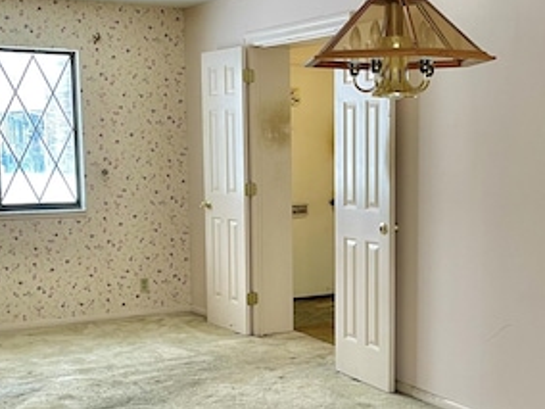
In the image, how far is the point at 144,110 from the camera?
7228 millimetres

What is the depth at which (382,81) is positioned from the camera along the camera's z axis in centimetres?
249

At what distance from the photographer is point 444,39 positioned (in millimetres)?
2303

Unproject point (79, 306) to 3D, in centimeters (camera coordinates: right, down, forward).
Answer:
(-148, 79, 701)

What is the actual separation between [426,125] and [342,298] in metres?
1.23

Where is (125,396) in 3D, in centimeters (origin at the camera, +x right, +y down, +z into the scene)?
(-79, 105, 489)

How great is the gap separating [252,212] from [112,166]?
137 centimetres

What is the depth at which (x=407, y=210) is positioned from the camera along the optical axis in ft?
15.6

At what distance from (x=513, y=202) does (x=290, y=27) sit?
225 cm

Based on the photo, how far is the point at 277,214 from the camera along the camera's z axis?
254 inches

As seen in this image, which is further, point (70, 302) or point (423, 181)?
point (70, 302)

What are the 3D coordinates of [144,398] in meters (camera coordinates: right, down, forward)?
(-0.69, 1.05, 4.84)

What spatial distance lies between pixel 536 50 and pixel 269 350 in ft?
9.41

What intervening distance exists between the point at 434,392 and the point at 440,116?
145 centimetres

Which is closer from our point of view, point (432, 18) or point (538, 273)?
point (432, 18)

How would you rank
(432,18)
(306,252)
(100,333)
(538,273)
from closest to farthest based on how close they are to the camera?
1. (432,18)
2. (538,273)
3. (100,333)
4. (306,252)

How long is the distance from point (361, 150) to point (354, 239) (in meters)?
0.52

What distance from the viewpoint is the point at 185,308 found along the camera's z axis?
24.3 feet

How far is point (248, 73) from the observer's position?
20.6 ft

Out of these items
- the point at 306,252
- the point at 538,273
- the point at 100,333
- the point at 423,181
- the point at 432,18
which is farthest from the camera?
the point at 306,252

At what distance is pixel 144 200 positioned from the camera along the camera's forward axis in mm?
7242

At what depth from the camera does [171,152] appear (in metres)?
7.35

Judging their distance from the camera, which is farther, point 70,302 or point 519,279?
point 70,302
